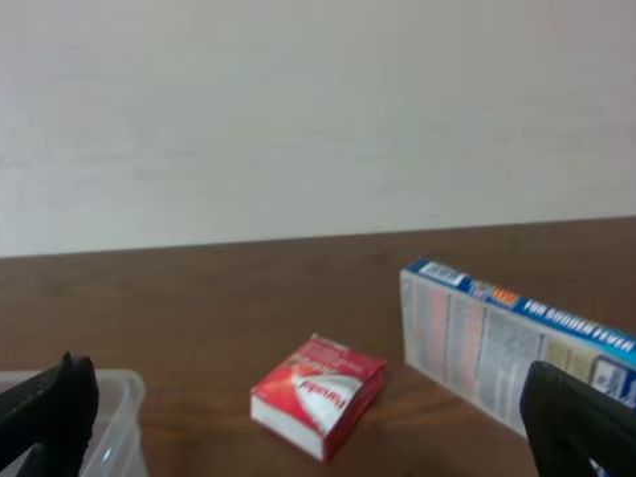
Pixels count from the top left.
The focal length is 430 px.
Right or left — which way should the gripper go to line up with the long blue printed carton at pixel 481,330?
Right

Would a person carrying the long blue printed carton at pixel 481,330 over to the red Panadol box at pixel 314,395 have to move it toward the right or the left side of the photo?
Left

